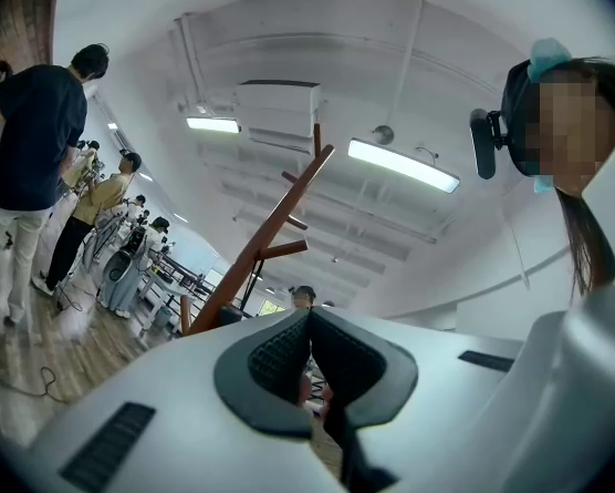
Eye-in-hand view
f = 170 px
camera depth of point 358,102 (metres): 1.4
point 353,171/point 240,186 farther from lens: point 240,186
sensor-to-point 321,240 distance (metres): 4.4
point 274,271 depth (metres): 6.7
